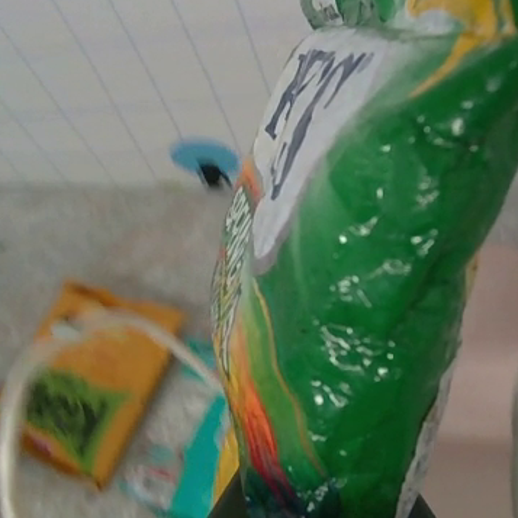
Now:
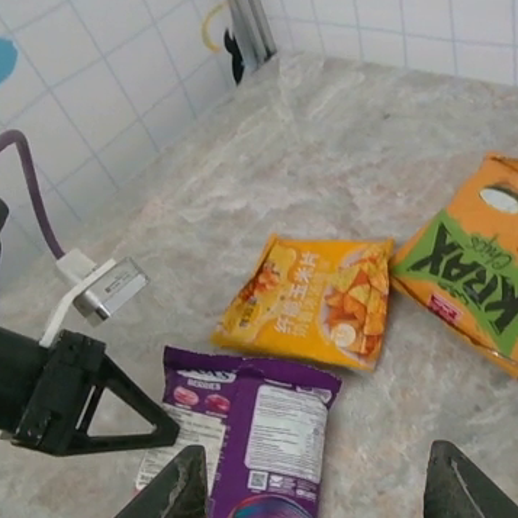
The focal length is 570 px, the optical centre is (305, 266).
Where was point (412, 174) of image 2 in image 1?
[24, 306]
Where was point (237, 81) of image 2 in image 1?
out of view
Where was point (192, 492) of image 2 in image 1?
on the gripper
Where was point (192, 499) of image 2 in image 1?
on the gripper
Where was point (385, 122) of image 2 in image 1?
[1, 253]
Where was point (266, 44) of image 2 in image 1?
out of view
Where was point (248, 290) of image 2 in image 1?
out of view
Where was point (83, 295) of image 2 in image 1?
out of view
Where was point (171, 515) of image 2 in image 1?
on the gripper
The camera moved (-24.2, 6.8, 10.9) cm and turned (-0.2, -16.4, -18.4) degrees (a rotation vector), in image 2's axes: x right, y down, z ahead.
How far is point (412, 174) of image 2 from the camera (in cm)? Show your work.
Match in image 1: (24, 306)
Lens distortion: small
Without the rotation = (24, 306) rotated by (0.2, 16.4, 18.4) degrees = (206, 243)
Disparity in x = 206 - 412 = -206 px
Pixels from centre = 206 - 305 = -99 px
Depth = (focal length × move right - pixels from centre × move ahead) / disparity = (570 × (-24.2) - (-99) × 10.9) / (-206) = (-13794 - (-1079.1)) / (-206) = -12714.9 / (-206) = 61.7 cm
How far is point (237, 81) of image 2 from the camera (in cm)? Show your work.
Match in image 1: out of view, so can't triangulate
Depth ≈ 92.2 cm
